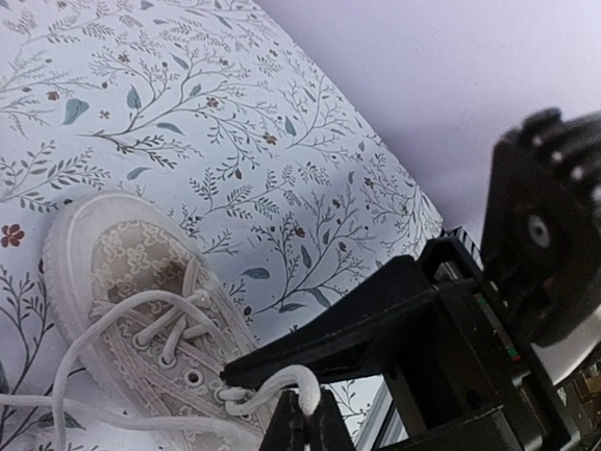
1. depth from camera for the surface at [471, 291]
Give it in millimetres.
122
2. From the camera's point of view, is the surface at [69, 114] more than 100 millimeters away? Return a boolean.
True
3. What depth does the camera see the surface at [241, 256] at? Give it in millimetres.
282
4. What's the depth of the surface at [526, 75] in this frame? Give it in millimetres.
464
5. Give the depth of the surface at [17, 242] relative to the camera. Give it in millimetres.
171
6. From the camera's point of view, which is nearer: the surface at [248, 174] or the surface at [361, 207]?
surface at [248, 174]
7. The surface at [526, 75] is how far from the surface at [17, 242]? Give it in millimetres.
667
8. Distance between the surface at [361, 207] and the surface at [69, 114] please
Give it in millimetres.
336
